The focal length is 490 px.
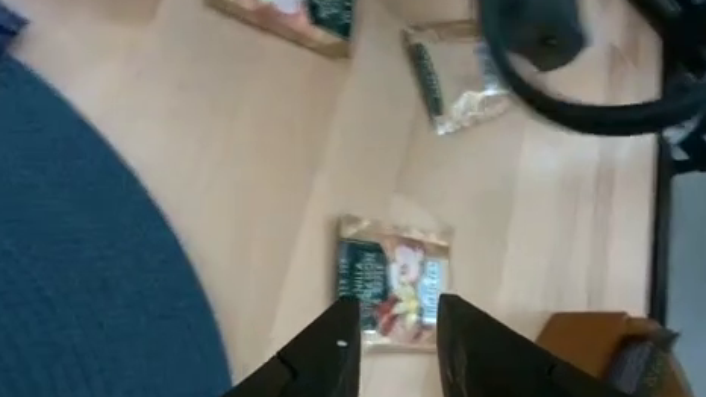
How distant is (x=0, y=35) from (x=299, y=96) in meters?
0.120

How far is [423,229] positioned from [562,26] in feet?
0.449

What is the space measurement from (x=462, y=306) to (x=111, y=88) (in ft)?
0.533

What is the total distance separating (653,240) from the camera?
43.6cm

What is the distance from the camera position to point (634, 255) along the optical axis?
410 millimetres

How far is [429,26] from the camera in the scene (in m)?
0.305

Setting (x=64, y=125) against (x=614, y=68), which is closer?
(x=64, y=125)

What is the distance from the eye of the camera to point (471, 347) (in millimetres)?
79

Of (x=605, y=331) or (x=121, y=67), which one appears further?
(x=605, y=331)

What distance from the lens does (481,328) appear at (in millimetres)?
84

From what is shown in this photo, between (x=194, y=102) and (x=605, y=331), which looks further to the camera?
(x=605, y=331)

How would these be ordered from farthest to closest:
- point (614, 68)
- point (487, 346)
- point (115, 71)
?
point (614, 68) → point (115, 71) → point (487, 346)

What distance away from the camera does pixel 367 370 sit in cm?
23.5

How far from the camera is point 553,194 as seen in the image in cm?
35.5

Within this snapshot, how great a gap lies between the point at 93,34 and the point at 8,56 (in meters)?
0.031

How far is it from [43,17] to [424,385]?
0.777 feet

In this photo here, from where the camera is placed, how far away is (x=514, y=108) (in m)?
0.345

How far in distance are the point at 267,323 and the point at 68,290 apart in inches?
3.09

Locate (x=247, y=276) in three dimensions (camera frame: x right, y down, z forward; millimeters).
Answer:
(-45, 34, 208)

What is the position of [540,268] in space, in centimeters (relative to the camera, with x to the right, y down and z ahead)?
(12.6, 4.8, 33.0)

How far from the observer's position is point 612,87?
17.14 inches

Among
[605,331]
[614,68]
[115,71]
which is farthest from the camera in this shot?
[614,68]

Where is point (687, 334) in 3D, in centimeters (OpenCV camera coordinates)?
(151.7, 61.6, 220.2)
